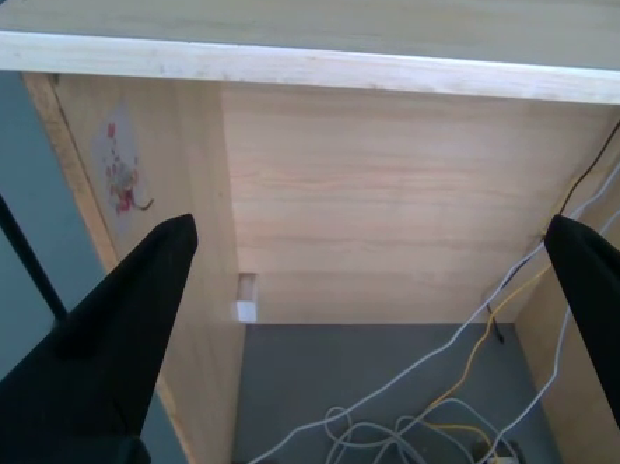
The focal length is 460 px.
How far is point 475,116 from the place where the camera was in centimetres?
76.1

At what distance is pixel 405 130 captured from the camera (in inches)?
30.53

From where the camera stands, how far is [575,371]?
3.070 feet

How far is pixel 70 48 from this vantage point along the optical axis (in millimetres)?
240

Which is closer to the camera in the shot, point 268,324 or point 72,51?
point 72,51

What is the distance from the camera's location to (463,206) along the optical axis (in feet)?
2.951

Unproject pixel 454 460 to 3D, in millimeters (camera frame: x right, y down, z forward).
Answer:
(309, 496, 966)

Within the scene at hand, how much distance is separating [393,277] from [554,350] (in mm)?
399

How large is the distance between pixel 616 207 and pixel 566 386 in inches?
16.13

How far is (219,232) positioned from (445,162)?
0.413 meters

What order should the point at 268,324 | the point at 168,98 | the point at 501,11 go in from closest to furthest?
the point at 501,11
the point at 168,98
the point at 268,324

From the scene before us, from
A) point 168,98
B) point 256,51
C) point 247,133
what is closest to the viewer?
point 256,51

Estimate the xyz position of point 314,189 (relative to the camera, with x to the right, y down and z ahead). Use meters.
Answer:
(0.006, -0.075, 0.855)

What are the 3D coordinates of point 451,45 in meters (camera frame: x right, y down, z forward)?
(0.073, -0.097, 0.241)

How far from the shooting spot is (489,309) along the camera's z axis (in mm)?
1136

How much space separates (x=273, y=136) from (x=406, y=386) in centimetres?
66.2

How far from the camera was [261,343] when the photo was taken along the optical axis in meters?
1.125

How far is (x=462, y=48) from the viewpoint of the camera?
240 mm

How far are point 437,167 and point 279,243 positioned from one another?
0.347 meters

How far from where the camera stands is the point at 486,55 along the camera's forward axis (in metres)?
0.238

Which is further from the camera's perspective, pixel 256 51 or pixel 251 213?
pixel 251 213

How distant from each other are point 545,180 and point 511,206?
0.079 m

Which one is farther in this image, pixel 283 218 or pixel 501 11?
pixel 283 218
